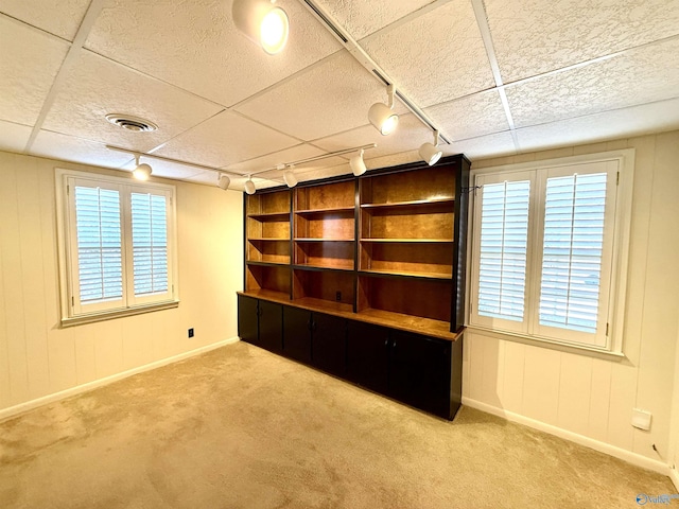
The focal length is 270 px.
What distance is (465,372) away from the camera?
2.78 m

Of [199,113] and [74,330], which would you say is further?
[74,330]

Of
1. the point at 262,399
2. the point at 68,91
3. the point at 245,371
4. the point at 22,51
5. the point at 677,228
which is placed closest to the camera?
the point at 22,51

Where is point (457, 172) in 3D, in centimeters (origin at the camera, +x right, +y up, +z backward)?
(106, 74, -247)

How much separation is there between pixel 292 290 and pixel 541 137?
3.13 meters

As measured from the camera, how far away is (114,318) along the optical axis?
10.2 ft

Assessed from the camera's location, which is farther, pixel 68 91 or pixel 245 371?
pixel 245 371

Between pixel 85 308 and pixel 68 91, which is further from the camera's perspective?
pixel 85 308

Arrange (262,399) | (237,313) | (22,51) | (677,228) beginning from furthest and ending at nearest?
(237,313)
(262,399)
(677,228)
(22,51)

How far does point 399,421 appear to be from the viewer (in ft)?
8.18

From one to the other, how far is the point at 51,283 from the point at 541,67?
4179 mm

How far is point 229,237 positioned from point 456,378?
356cm

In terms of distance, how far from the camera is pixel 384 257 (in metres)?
3.25

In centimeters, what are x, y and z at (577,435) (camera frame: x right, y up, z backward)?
(195, -148, -225)

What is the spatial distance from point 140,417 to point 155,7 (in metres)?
3.03

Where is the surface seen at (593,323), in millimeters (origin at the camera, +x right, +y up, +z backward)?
(2000, -547, -2162)

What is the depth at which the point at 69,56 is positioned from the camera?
1.15 m

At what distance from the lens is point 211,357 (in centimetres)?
376

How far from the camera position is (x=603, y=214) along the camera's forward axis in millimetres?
2104

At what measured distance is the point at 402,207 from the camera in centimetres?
306

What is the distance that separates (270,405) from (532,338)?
251 centimetres

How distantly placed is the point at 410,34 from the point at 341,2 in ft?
0.96

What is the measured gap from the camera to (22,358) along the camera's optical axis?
8.48 feet
